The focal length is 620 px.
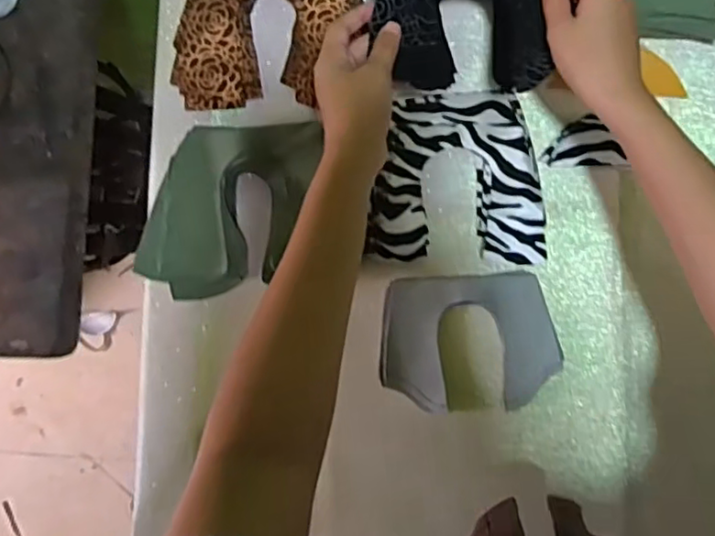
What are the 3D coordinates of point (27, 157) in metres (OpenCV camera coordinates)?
(-0.308, -0.108, 0.628)

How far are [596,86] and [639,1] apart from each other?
14.5 cm

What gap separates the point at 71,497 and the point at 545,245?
1.301 metres

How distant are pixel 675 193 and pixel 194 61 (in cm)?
41.4

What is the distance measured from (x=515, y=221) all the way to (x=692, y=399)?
0.208 metres

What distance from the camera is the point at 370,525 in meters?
0.571

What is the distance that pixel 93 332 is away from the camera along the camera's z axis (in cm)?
139.4

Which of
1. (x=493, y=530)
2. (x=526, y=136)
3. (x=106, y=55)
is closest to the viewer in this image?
(x=493, y=530)

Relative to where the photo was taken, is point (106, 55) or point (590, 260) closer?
point (590, 260)

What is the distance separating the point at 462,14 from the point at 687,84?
0.203 m

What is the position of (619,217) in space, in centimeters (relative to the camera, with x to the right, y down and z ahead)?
(22.6, -4.3, 51.1)

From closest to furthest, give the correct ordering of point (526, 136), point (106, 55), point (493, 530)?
point (493, 530) → point (526, 136) → point (106, 55)

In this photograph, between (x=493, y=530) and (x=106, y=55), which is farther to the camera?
(x=106, y=55)

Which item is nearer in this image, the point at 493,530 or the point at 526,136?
the point at 493,530

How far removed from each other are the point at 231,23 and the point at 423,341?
329 millimetres

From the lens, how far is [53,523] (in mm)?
1468

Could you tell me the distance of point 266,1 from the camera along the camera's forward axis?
1.859 feet

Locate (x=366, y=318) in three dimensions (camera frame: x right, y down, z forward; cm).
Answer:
(1.0, 4.3, 56.2)

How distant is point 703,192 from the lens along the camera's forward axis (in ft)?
1.168

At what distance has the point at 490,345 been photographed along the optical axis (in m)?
0.540

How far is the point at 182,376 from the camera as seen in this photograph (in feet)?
1.977

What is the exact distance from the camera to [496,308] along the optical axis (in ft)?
1.761

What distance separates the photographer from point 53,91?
0.626 metres
